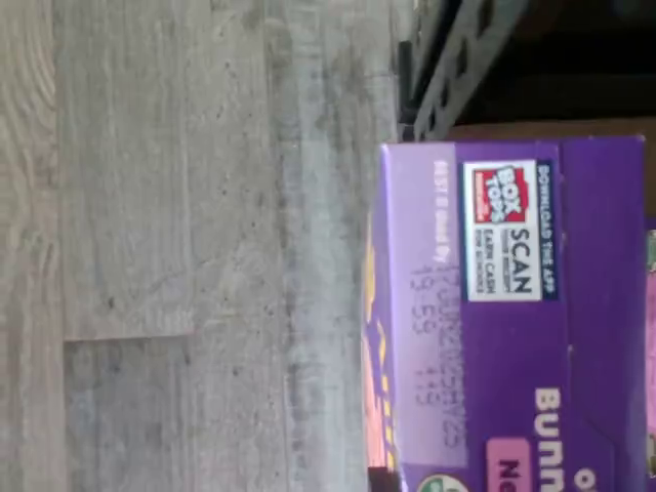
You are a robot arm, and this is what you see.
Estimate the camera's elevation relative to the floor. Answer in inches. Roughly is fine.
16 inches.
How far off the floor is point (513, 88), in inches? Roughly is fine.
5 inches.
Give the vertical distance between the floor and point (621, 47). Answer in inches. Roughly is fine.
5 inches.
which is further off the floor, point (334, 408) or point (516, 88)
Point (516, 88).
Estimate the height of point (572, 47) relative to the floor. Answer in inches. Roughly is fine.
5 inches.
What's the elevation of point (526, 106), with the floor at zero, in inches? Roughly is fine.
5 inches.
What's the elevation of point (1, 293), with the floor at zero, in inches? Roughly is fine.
0 inches.
